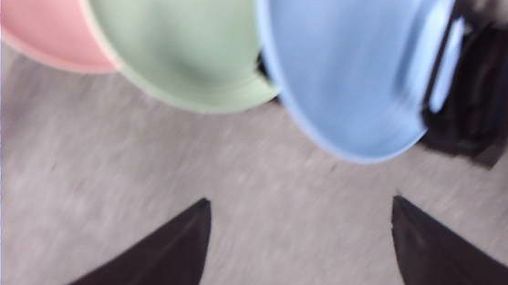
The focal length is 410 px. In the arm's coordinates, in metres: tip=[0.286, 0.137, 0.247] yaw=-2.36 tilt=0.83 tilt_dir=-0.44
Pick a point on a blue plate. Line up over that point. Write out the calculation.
Blue plate: at (356, 23)
Where the gripper would land: (396, 257)
Offset right in the picture ≈ -0.004 m
Offset up in the picture ≈ 0.152 m
Picture right, in the arm's axes = (cos(yaw), sin(yaw)) = (cos(-2.36), sin(-2.36)) = (-0.710, -0.704)
Picture up, in the arm's axes = (-sin(yaw), cos(yaw)) = (0.704, -0.710)
Move = offset right · picture right + offset up · picture up = -0.004 · (-0.710, -0.704) + 0.152 · (0.704, -0.710) = (0.110, -0.105) m
New position = tip + move = (0.286, 0.137) + (0.110, -0.105) = (0.396, 0.032) m
Length of the move = √(0.110² + (-0.105)²) = 0.152 m
Already lined up (within 0.02 m)? 0.152 ≥ 0.02, so no
